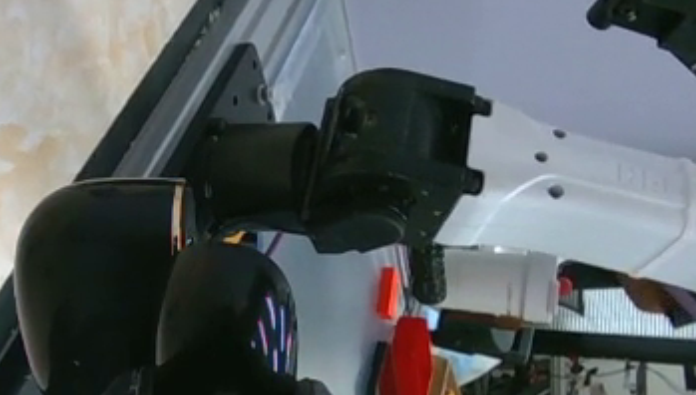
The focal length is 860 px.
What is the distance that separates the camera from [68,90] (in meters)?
0.382

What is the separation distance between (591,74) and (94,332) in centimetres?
69.9

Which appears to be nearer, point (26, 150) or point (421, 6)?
point (26, 150)

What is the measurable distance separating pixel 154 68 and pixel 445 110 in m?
0.155

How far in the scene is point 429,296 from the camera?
1081mm

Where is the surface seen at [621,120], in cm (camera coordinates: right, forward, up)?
(23.4, 80.5, 6.4)

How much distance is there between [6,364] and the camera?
13.42 inches

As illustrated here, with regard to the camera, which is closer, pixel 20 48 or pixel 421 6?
pixel 20 48

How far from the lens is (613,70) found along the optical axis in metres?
0.774

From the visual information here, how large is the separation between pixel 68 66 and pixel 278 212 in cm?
14.6

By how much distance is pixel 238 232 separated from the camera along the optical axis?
0.504m

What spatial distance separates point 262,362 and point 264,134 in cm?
36.5

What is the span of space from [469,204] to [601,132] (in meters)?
0.410

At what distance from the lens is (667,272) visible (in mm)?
471

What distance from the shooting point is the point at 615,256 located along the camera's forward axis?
1.529 ft

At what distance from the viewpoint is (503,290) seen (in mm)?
1131

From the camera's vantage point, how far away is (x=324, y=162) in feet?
1.486

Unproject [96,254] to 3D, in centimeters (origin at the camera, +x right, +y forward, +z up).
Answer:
(-4.1, 13.7, -0.9)

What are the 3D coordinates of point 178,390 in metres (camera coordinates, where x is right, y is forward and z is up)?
(-0.026, 0.126, -0.029)

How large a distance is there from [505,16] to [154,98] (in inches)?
15.41
